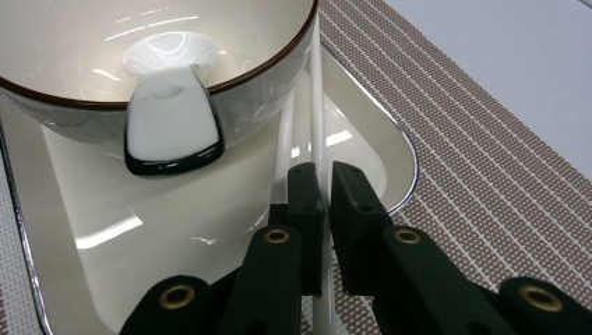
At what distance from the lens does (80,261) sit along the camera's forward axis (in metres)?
0.116

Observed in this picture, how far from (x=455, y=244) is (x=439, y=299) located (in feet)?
0.317

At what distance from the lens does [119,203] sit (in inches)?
5.08

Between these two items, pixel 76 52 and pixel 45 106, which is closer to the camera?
pixel 45 106

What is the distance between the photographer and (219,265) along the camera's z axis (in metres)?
0.120

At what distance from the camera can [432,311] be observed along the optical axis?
0.161 ft

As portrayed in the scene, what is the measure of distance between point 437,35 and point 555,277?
0.530 feet

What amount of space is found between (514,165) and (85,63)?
0.212 meters

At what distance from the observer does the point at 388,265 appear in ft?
0.218

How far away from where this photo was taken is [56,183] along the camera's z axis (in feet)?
0.429

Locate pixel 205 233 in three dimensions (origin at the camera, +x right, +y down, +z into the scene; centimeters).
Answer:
(-3.7, 2.7, 12.6)

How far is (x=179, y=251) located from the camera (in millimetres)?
121

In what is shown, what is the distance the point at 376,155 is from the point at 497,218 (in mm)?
64

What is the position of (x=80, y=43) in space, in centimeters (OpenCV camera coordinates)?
(-9.1, -5.2, 12.6)

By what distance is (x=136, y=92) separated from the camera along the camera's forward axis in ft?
0.217

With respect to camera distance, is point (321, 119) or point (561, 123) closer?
point (321, 119)

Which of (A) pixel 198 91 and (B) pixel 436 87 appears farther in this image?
(B) pixel 436 87

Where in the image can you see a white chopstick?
(314,105)
